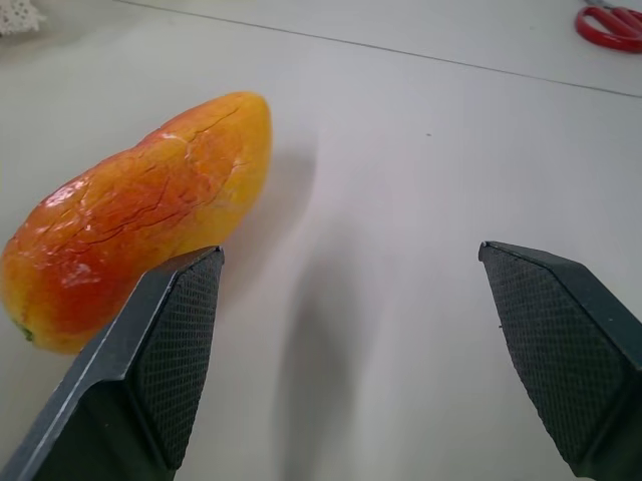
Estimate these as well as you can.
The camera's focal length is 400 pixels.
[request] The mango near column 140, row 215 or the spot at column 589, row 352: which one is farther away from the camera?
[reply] the mango near column 140, row 215
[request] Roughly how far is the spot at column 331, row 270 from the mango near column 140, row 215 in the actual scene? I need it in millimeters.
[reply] 71 mm
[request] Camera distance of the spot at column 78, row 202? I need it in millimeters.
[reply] 108 mm
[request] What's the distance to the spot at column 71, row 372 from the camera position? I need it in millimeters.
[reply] 56 mm
